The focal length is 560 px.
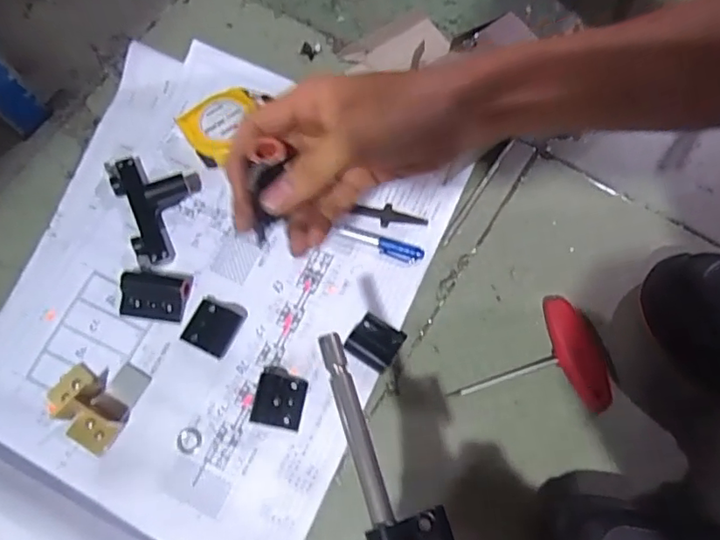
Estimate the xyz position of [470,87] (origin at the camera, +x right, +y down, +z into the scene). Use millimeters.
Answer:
(59, -98, 300)

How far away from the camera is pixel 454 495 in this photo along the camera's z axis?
42.9 centimetres

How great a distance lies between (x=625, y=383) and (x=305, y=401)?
10.28 inches

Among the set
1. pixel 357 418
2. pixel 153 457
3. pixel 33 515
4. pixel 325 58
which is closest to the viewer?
pixel 357 418

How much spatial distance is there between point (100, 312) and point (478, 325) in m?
0.318

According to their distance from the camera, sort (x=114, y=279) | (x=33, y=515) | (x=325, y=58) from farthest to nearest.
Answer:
(x=325, y=58) → (x=114, y=279) → (x=33, y=515)

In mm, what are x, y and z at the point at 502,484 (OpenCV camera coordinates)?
(110, 166, 432)

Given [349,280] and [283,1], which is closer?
[349,280]

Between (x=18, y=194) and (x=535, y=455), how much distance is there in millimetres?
495

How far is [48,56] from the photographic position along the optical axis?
0.545 metres

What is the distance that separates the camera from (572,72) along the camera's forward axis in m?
0.306

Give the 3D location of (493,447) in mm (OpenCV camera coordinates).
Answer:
(105, 140, 441)

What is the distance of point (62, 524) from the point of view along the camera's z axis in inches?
15.21

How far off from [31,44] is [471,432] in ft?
1.805

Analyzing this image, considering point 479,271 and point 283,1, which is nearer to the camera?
point 479,271

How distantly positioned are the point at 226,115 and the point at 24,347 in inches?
10.09

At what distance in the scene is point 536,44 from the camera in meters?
0.304

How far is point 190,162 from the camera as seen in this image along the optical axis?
0.513 m

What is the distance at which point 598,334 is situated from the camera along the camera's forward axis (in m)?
0.469

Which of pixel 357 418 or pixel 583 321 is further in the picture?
pixel 583 321

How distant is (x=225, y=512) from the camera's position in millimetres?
420

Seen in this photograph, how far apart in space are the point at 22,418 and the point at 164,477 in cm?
12.3

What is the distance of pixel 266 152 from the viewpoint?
306mm
